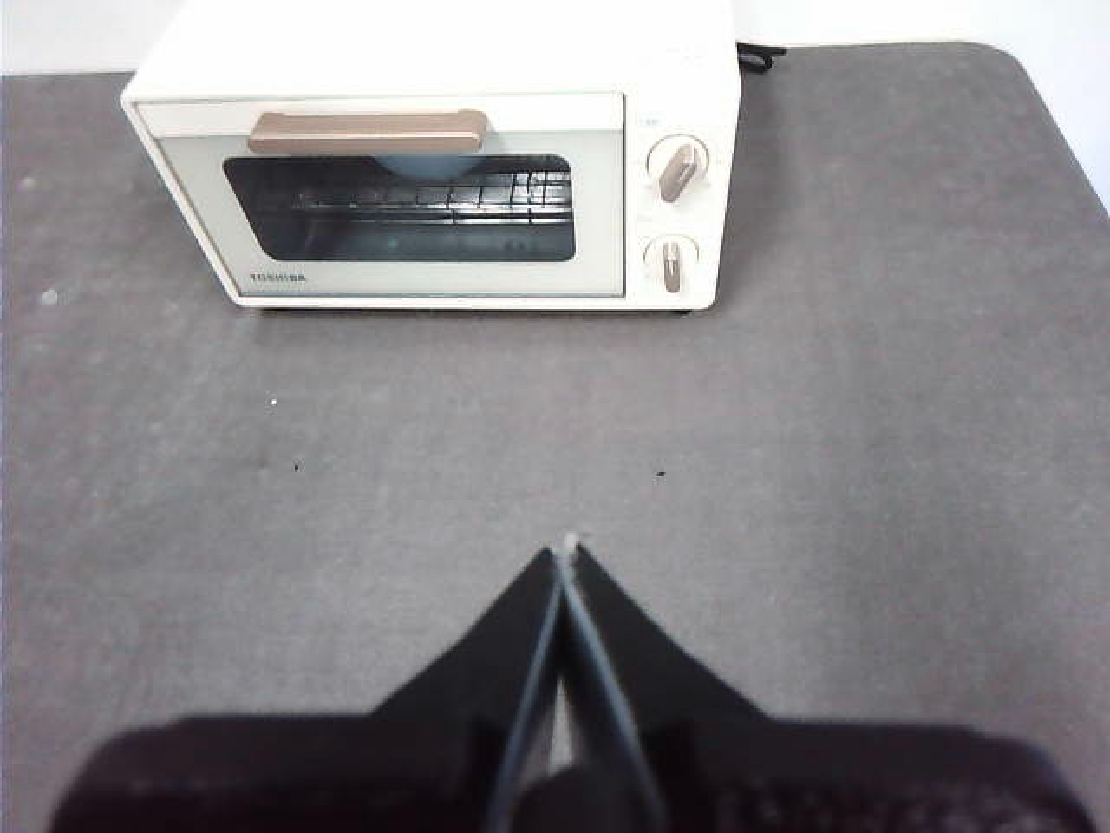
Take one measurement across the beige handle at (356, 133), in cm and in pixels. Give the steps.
True size ≈ 13.2 cm
Opposite edges: (250, 135), (484, 131)
Size in pixels = √((484 - 250)² + (135 - 131)²) = 234 px
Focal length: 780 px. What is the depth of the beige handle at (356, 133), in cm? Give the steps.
Distance from the camera = focal length · true size / size in pixels = 780 · 13.2 / 234 = 44.0 cm
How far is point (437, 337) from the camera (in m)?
0.598
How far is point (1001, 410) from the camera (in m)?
0.539
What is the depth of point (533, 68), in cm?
44.6
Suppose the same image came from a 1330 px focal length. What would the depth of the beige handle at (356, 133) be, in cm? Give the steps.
Distance from the camera = focal length · true size / size in pixels = 1330 · 13.2 / 234 = 75.0 cm
